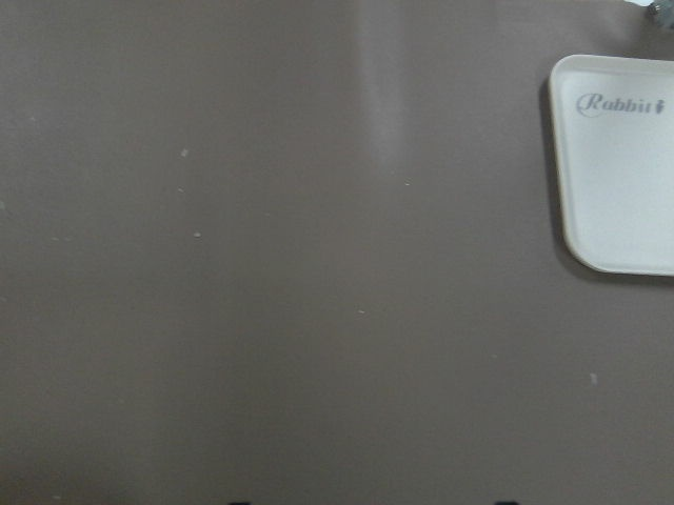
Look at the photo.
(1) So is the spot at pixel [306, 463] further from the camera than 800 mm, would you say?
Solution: No.
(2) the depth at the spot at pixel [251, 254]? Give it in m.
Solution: 0.421 m.
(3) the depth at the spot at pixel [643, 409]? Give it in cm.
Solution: 39.0 cm.
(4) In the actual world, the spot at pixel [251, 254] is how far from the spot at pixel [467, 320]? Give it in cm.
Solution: 19.1 cm.
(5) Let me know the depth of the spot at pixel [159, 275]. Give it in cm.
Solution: 41.3 cm.
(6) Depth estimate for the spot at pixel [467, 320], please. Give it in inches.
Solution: 16.1 in.
